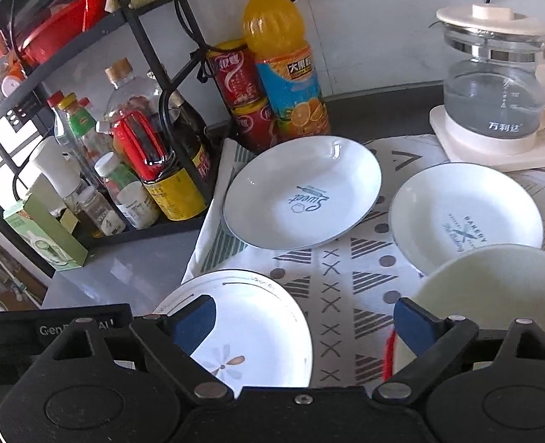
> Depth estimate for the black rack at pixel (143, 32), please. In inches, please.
10.8
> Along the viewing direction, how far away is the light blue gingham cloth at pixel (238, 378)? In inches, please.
Light blue gingham cloth not visible.
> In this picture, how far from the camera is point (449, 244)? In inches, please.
11.7
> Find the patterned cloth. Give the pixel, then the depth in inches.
(336, 283), 12.4 inches
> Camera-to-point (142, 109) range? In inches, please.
13.7
